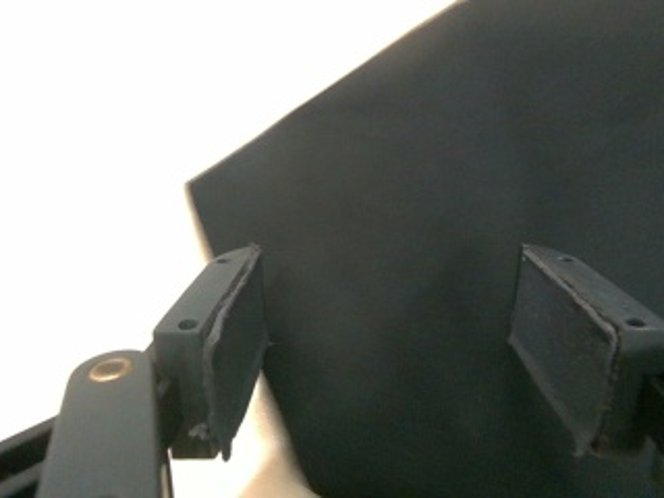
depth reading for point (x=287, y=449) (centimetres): 10.2
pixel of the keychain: no keychain visible
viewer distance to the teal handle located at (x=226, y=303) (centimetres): teal handle not found
